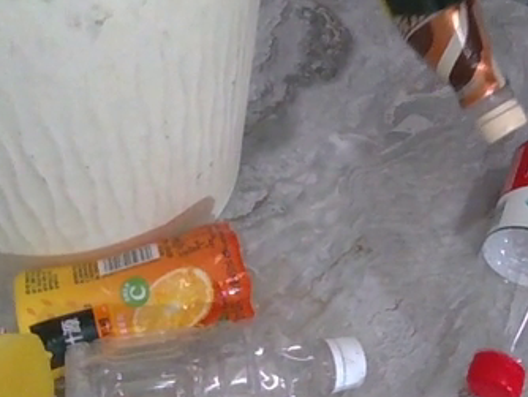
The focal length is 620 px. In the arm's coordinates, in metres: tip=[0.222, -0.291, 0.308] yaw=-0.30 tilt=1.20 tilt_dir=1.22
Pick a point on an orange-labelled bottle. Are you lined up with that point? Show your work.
Orange-labelled bottle: pixel (138, 287)
Where the gripper would land if lowered straight down: below the picture
Error right in the picture ~ -0.094 m
Error up in the picture ~ 0.133 m
Picture right, in the arm's axes = (cos(yaw), sin(yaw)) = (cos(-0.30), sin(-0.30)) = (0.955, -0.296)
Picture up, in the arm's axes = (-sin(yaw), cos(yaw)) = (0.296, 0.955)
Move = error right * picture right + error up * picture up = -0.094 * (0.955, -0.296) + 0.133 * (0.296, 0.955) = (-0.050, 0.155) m
New position = tip + move = (0.222, -0.291) + (-0.050, 0.155) = (0.172, -0.136) m
Length of the move = sqrt((-0.050)**2 + 0.155**2) = 0.163 m
Lined up (within 0.02 m)? 0.163 >= 0.02, so no
